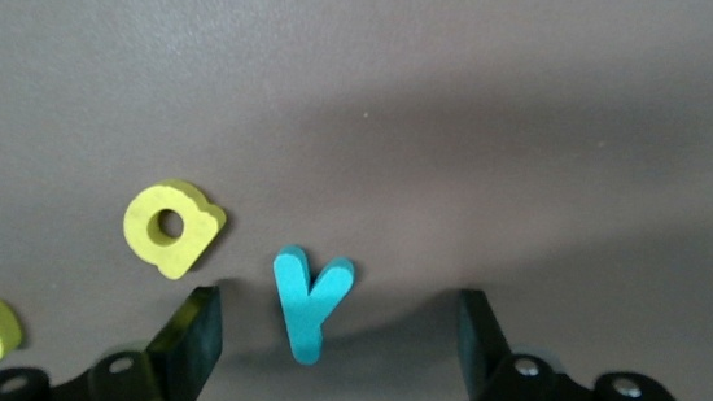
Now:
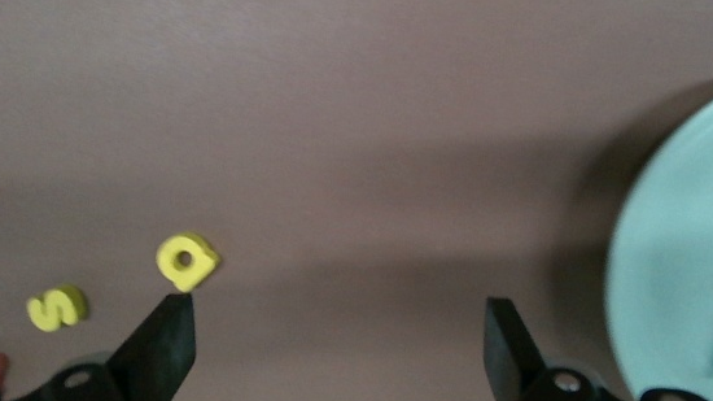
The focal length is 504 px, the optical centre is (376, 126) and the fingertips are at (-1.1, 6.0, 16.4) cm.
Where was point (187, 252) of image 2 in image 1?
[172, 212]
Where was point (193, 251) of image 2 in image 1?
[182, 207]
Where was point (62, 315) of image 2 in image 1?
out of view
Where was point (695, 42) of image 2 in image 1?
out of view
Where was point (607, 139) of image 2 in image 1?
out of view
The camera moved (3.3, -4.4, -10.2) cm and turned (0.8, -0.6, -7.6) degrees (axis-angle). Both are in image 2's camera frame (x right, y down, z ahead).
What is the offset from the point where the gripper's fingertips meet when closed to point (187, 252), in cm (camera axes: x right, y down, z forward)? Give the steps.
Match in image 1: (172, 212)
Lens distortion: small
With the camera's turn undone = (172, 212) rotated by (-0.8, 0.6, 7.6) degrees = (168, 191)
Parallax in y = 191 - 252 = -61 px
Pixels from centre = 191 - 126 = 65 px
Depth = (focal length * move down - pixels from centre * move ahead) / parallax = (504 * (-4.4) - 65 * (-10.2)) / (-61) = (-2217.6 - (-663)) / (-61) = -1554.6 / (-61) = 25.5 cm
Right of the camera = (x - centre x) * depth / focal length = (187 - 376) * 25.5 / 504 = -9.6 cm
Down from the camera = (y - centre y) * depth / focal length = (252 - 126) * 25.5 / 504 = 6.4 cm
Offset = (right, down, depth) - fingertips = (-9.6, 6.4, 25.5) - (-1.1, 6.0, 16.4) = (-8.5, 0.4, 9.1) cm
Between the fingers? no
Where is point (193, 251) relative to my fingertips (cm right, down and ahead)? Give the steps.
Match in image 1: (182, 207)
Lens distortion: small
With the camera's turn undone = (182, 207) rotated by (-0.8, 0.6, 7.6) degrees = (178, 188)
Parallax in y = 188 - 251 = -63 px
Pixels from centre = 188 - 126 = 62 px
Depth = (focal length * move down - pixels from centre * move ahead) / parallax = (504 * (-4.4) - 62 * (-10.2)) / (-63) = (-2217.6 - (-632.4)) / (-63) = -1585.2 / (-63) = 25.2 cm
Right of the camera = (x - centre x) * depth / focal length = (193 - 376) * 25.2 / 504 = -9.1 cm
Down from the camera = (y - centre y) * depth / focal length = (251 - 126) * 25.2 / 504 = 6.2 cm
Offset = (right, down, depth) - fingertips = (-9.1, 6.2, 25.2) - (-1.1, 6.0, 16.4) = (-8.0, 0.2, 8.8) cm
Between the fingers? no
